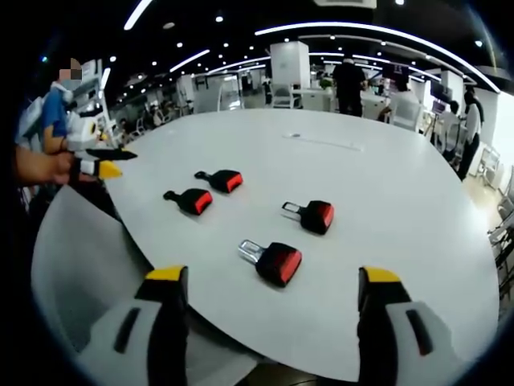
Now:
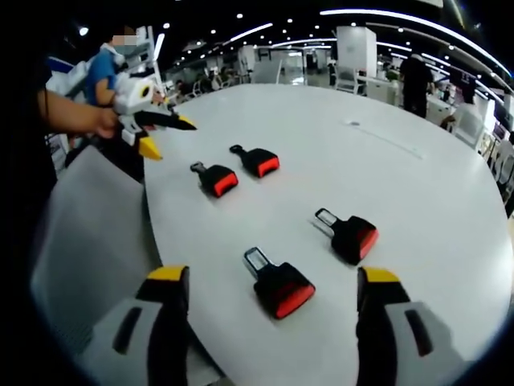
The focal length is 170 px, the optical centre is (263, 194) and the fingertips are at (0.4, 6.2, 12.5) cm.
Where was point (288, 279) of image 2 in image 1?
[279, 250]
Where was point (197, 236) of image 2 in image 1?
[190, 247]
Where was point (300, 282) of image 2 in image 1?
[290, 251]
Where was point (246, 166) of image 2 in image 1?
[214, 186]
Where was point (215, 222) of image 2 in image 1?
[201, 233]
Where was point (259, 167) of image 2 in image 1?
[227, 184]
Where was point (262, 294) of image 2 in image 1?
[263, 268]
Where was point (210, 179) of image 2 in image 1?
[189, 201]
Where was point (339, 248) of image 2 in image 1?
[307, 226]
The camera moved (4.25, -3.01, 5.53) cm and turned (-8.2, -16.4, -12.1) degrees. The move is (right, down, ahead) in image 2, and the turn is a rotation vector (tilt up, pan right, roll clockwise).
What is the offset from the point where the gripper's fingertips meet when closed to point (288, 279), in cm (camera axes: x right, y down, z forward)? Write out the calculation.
In image 1: (279, 250)
Lens distortion: too large to triangulate
Depth by eye: about 14.7 cm
Right of the camera: about 2.4 cm
Down from the camera: about 8.2 cm
From the fingertips = (right, down, depth) - fingertips = (2.4, 8.2, 14.7) - (0.4, 6.2, 12.5) = (2.0, 2.0, 2.2) cm
Would closing now pinch that exact spot? no
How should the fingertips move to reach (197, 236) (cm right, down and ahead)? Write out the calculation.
In image 1: (190, 247)
Lens distortion: too large to triangulate
Depth by eye: about 23.3 cm
Right of the camera: about -9.8 cm
Down from the camera: about 6.2 cm
From the fingertips = (right, down, depth) - fingertips = (-9.8, 6.2, 23.3) - (0.4, 6.2, 12.5) = (-10.2, 0.0, 10.8) cm
Would closing now pinch that exact spot? no
